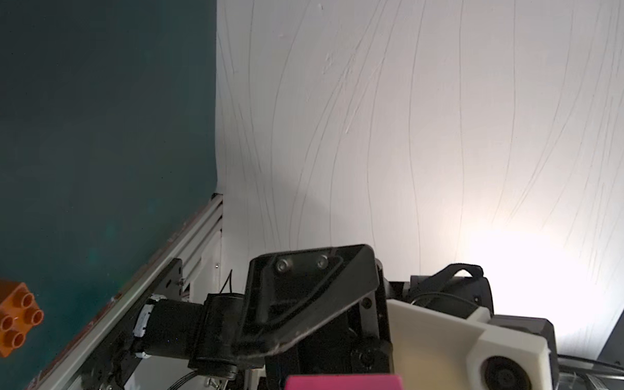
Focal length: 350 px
From the camera, how far is the point at x=270, y=109, in cm? Return JSON.
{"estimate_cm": 63.4}
When you look at this picture and think about how far things are from the camera, which would you say is nearer, the point at x=267, y=72 or the point at x=133, y=249? Return JSON.
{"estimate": "point at x=133, y=249"}
Tell me the distance between the camera and the point at x=345, y=158. Report lengths in cm. Return JSON.
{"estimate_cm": 65.4}
I'd like to know the distance between the point at x=217, y=181 and the point at x=147, y=85. Report lengths in cm. Return JSON.
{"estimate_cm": 28.0}
The point at x=217, y=181 is how far from the camera, in cm? Return JSON.
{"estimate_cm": 65.4}
Going by depth from the camera, is the point at x=272, y=186 the nearer one relative to the point at x=147, y=85? Return JSON.
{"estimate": false}
How far are the point at x=270, y=109 and the point at x=267, y=72 from each other, in cm? Return JSON.
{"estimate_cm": 5.7}
